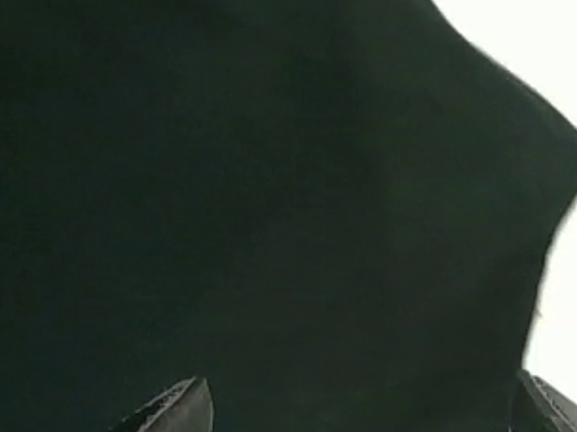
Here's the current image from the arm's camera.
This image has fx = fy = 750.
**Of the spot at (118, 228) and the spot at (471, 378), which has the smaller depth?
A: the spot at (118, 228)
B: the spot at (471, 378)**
A

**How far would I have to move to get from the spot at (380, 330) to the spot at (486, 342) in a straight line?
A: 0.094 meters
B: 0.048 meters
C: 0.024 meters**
B

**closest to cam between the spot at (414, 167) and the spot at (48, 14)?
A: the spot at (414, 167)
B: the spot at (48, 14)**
B

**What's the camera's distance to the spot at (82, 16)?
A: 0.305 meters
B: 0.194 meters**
B

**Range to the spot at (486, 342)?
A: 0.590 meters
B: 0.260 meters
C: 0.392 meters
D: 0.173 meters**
B

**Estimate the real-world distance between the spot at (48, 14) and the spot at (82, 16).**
0.008 meters

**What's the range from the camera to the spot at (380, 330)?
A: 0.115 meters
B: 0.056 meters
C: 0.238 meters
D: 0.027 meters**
C

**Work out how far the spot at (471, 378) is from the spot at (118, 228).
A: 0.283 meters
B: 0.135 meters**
B

